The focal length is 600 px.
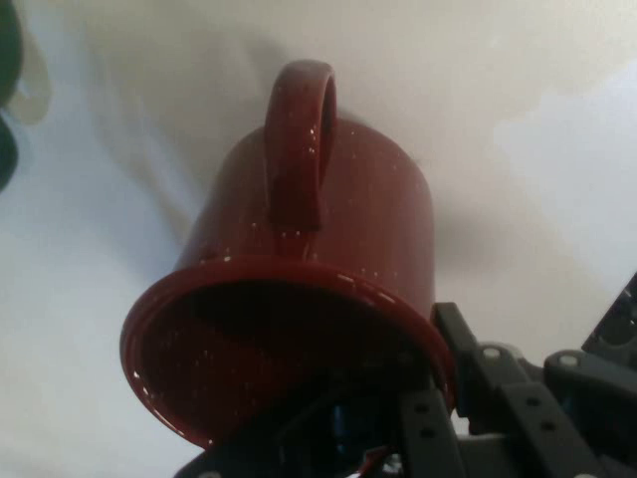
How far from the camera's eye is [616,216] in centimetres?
24.1

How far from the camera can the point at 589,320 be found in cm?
26.1

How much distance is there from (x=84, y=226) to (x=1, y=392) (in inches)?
4.73

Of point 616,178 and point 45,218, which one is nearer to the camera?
point 616,178

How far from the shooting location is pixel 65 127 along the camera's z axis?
25.7 centimetres

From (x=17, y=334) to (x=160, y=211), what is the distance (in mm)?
110

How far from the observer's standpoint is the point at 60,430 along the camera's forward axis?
1.091 ft

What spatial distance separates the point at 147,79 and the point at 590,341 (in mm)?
217

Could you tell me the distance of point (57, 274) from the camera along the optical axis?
0.289 m

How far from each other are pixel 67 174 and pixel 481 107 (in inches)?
6.97

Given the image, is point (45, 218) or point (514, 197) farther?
point (45, 218)

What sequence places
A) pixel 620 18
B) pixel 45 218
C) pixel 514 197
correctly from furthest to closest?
1. pixel 45 218
2. pixel 514 197
3. pixel 620 18

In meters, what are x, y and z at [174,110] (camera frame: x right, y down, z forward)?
(-0.059, -0.052, 0.247)

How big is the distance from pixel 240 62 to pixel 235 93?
0.012 meters

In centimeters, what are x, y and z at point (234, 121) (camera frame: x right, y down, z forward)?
(-3.5, -4.7, 24.6)

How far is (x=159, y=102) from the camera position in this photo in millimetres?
246

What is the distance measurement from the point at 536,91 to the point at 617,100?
0.029 metres

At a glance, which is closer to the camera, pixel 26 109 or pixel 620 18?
pixel 620 18

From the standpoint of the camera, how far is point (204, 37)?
23.4 cm

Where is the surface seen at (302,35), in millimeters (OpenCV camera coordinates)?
(-7, -77, 229)

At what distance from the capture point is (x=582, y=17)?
214 mm

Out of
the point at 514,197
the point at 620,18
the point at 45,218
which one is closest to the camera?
the point at 620,18

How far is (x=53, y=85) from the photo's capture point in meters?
0.250
